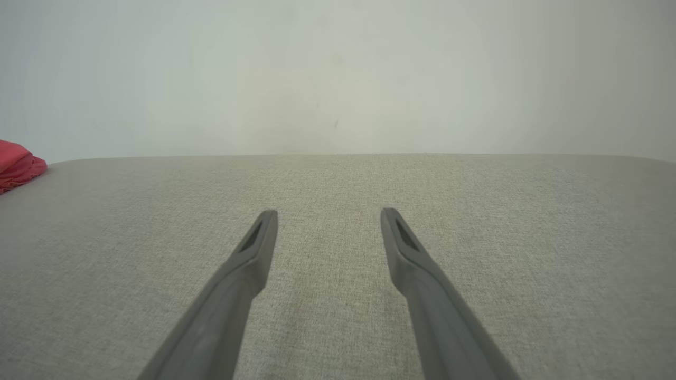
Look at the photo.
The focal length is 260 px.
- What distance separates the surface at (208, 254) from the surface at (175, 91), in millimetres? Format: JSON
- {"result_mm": 479}
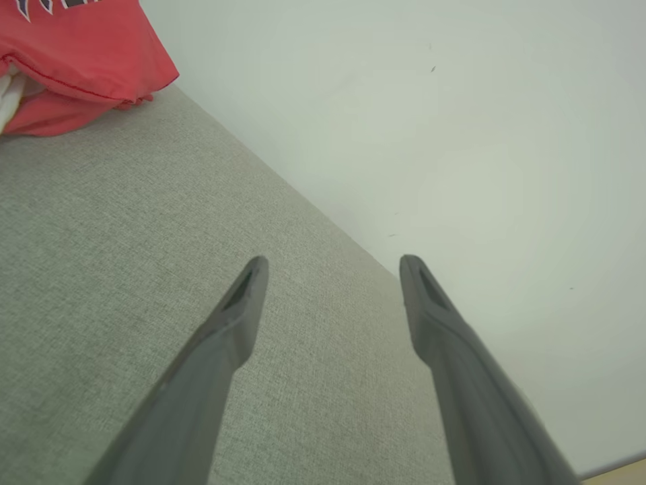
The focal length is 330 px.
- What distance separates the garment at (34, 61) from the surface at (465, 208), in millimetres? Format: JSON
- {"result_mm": 622}
